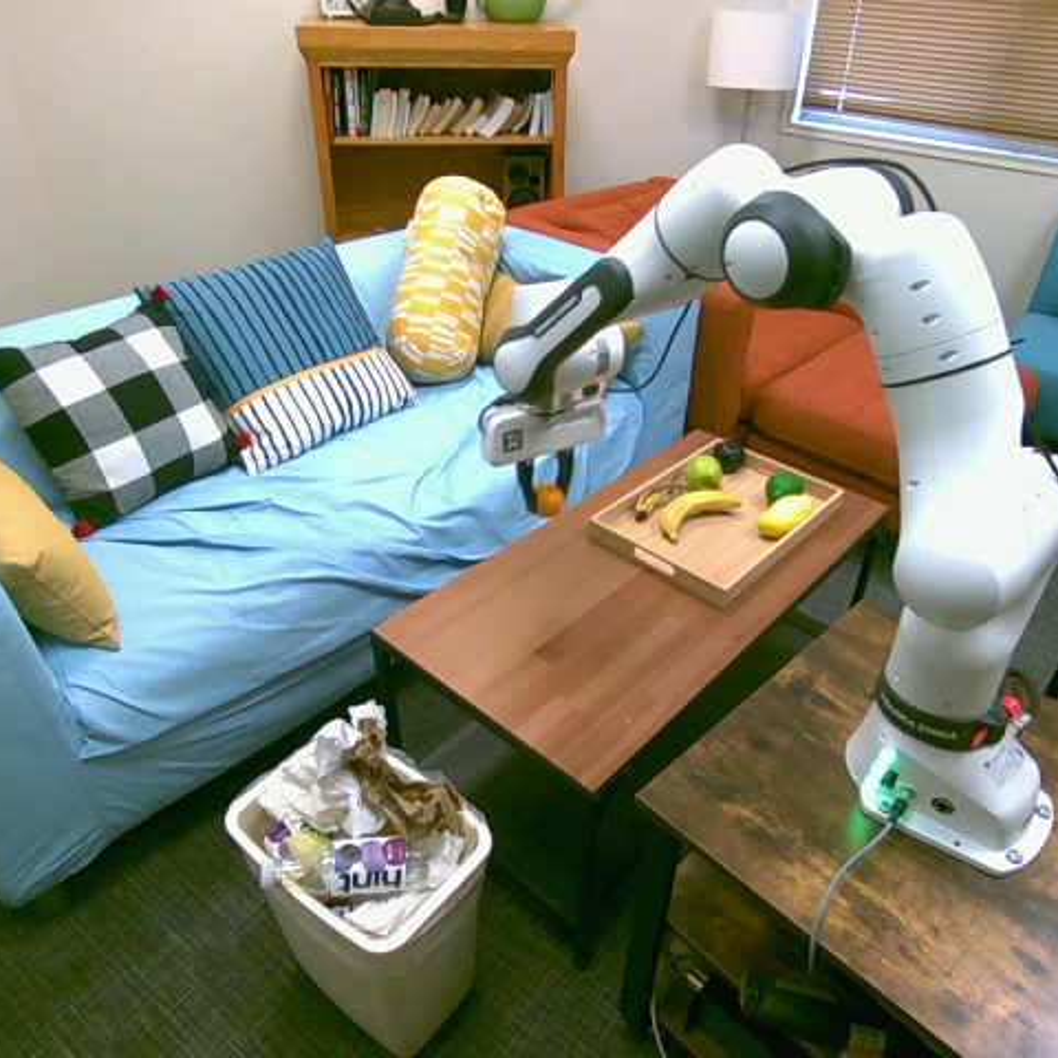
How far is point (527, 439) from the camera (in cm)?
125.8
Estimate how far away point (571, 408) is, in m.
1.27
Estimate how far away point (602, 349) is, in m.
1.11
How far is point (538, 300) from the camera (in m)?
1.15
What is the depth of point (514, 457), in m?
1.26
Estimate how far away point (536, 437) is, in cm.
126.4
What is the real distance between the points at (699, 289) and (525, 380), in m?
0.24
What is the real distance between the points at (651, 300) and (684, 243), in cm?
7.4
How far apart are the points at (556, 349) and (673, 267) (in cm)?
17.5
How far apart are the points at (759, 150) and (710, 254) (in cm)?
10.5
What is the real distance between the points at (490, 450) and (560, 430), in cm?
11.3
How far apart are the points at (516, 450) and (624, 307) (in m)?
0.35
